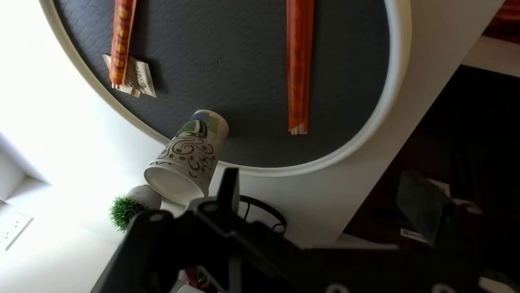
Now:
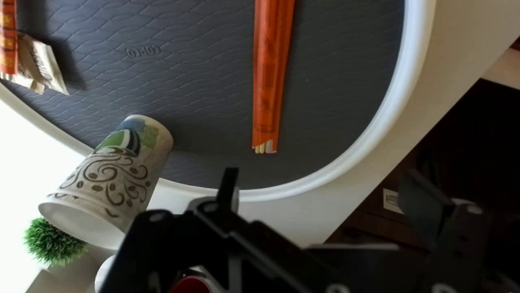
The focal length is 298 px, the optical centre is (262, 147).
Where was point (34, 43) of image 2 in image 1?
[137, 62]
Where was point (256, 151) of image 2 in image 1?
[292, 133]
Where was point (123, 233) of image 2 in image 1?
[200, 190]
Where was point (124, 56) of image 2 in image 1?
[196, 67]
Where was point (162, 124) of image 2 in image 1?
[221, 115]
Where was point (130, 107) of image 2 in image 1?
[198, 104]
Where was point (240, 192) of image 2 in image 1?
[280, 168]
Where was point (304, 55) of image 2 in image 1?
[322, 59]
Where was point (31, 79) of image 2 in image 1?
[131, 87]
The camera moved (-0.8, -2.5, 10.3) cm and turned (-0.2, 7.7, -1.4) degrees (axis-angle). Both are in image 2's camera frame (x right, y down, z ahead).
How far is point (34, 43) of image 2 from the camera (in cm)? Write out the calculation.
Match in image 1: (137, 62)
Lens distortion: small
With the camera's turn undone = (137, 62) rotated by (0.2, -7.7, 1.4) degrees = (89, 51)
Disparity in x = 89 - 34 = 55 px
Pixels from centre = 89 - 262 = -173 px
Depth = (focal length × move right - pixels from centre × move ahead) / disparity = (298 × (-0.8) - (-173) × 10.3) / 55 = (-238.4 - (-1781.9)) / 55 = 1543.5 / 55 = 28.1 cm
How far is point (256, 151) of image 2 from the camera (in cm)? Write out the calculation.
Match in image 1: (292, 133)
Lens distortion: small
With the camera's turn undone = (292, 133) rotated by (0.2, -7.7, 1.4) degrees = (252, 132)
Disparity in y = 132 - 151 = -19 px
Pixels from centre = 132 - 147 = -15 px
Depth = (focal length × move down - pixels from centre × move ahead) / disparity = (298 × (-2.5) - (-15) × 10.3) / (-19) = (-745 - (-154.5)) / (-19) = -590.5 / (-19) = 31.1 cm
